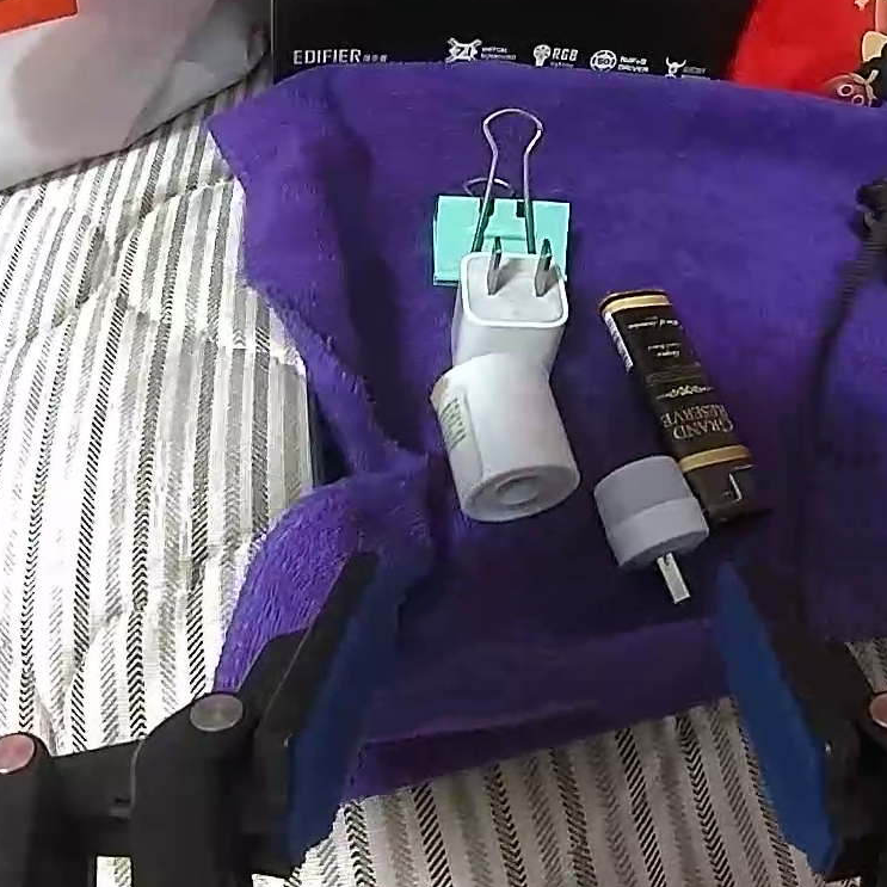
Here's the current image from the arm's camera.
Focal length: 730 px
### What depth direction, closer to the camera or farther from it, takes the purple towel at 724,176 to the white charger plug?
closer

### To get the small grey USB adapter over to the purple towel at 724,176, would it have to move closer to the camera or farther from the camera?
farther

### In the picture, does the path from the white charger plug to the purple towel at 724,176 go down or up?
up

